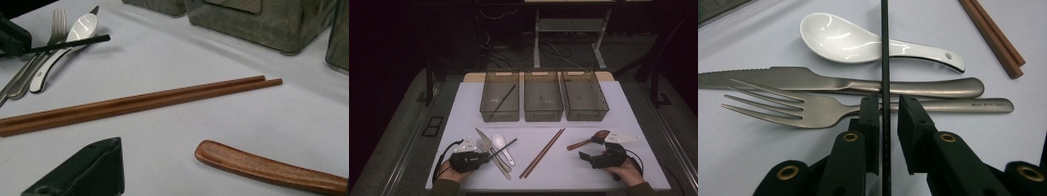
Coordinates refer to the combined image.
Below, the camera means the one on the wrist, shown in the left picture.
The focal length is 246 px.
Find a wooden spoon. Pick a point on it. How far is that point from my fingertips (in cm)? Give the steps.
Where the fingertips would meet: pixel (229, 143), depth: about 11.2 cm
Wooden spoon: pixel (270, 168), depth: about 14.2 cm
Ahead = object depth - fingertip depth = 14.2 - 11.2 = 3.0 cm
Right of the fingertips: about 2.6 cm
Down from the fingertips: about 1.7 cm
Distance = sqrt(ahead^2 + right^2 + down^2) = sqrt(3.0^2 + 2.6^2 + 1.7^2) = 4.3 cm
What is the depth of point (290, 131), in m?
0.16
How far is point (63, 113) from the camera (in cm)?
21.4
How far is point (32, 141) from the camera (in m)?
0.21
